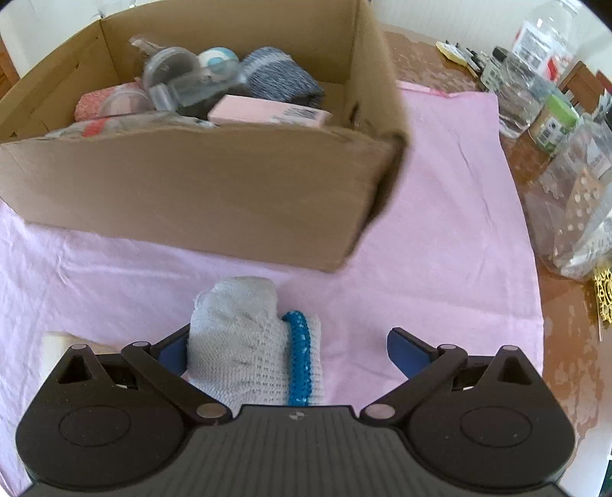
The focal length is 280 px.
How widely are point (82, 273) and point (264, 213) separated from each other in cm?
14.8

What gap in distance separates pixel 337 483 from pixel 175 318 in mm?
139

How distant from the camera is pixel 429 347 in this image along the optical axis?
97 millimetres

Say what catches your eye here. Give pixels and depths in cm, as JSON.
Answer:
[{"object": "brown cardboard box", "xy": [199, 187], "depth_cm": 10.0}]

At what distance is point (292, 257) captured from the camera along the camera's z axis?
6.02 inches

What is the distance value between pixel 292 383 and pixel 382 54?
0.148 m

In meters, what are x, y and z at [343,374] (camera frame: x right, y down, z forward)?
(0.021, 0.067, 0.141)

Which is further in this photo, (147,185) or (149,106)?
(149,106)

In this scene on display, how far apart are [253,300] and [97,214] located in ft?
0.348

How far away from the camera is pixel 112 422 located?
1.63 inches

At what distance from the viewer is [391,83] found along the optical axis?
0.294 feet

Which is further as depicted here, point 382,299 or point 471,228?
point 471,228

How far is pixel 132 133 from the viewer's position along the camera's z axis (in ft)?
0.242

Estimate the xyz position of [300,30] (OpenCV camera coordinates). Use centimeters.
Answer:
(-0.3, -20.4, 20.9)

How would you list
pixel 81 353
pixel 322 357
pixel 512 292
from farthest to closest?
1. pixel 512 292
2. pixel 322 357
3. pixel 81 353

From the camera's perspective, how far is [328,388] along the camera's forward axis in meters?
0.137

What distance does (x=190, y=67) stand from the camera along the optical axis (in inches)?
7.50

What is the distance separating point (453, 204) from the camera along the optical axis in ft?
0.655
